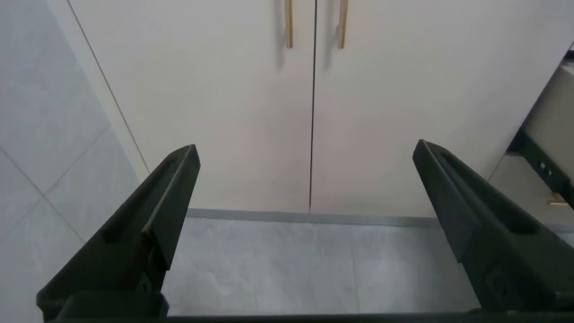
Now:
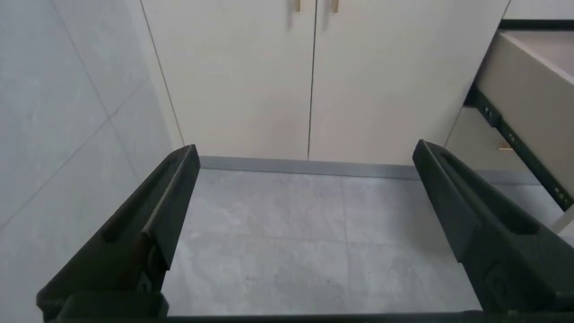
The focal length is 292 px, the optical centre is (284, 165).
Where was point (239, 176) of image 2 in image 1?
[229, 225]
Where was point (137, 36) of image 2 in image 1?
[87, 79]
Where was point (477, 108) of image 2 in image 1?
[525, 157]
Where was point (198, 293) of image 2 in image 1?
out of view
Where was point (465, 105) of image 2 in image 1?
[509, 152]
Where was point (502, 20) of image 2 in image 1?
[569, 51]
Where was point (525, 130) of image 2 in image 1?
out of view
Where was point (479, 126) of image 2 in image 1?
[524, 175]
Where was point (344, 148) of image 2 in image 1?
[354, 199]
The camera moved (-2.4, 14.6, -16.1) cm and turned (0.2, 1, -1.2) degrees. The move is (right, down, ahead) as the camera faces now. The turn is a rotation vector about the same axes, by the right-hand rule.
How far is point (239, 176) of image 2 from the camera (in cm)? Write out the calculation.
In image 1: (229, 225)
Lens distortion: small
Without the rotation = (229, 225) rotated by (-0.2, -1, 1.2) degrees = (222, 225)
Parallax in y = 225 - 176 = 49 px
Pixels from centre = 225 - 165 = 60 px
Depth = (focal length * move down - pixels from centre * move ahead) / parallax = (292 * 14.6 - 60 * (-16.1)) / 49 = (4263.2 - (-966)) / 49 = 5229.2 / 49 = 106.7 cm
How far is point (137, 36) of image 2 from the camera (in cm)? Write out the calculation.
In image 1: (87, 79)
Lens distortion: small
Without the rotation = (87, 79) rotated by (-0.2, -1, 1.2) degrees = (82, 75)
Parallax in x = 82 - 137 = -55 px
Pixels from centre = 82 - 284 = -202 px
Depth = (focal length * move right - pixels from centre * move ahead) / parallax = (292 * (-2.4) - (-202) * (-16.1)) / (-55) = (-700.8 - 3252.2) / (-55) = -3953 / (-55) = 71.9 cm
